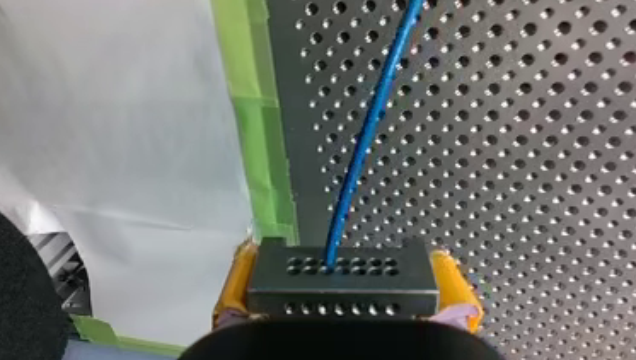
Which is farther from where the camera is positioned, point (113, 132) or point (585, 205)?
point (113, 132)

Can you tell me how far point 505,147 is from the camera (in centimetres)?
37.1

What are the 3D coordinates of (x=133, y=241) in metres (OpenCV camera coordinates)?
(-0.204, 0.068, 0.577)

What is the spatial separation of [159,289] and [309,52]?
14.51 inches

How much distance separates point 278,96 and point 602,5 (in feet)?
0.74

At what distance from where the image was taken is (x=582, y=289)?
42.4 cm

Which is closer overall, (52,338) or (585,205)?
(585,205)

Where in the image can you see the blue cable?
(374,118)

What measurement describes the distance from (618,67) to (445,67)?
0.348 feet

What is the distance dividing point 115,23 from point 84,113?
0.11 meters

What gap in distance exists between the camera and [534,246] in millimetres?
414

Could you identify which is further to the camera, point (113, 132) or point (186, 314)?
point (186, 314)

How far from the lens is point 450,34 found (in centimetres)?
33.8

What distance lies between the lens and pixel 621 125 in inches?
13.32

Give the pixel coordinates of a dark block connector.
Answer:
(343, 292)

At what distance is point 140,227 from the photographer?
0.56 meters

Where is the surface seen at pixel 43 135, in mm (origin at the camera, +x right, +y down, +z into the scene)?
(-272, -44, 522)

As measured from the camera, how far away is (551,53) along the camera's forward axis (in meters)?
0.33

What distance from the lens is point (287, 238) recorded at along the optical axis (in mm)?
488
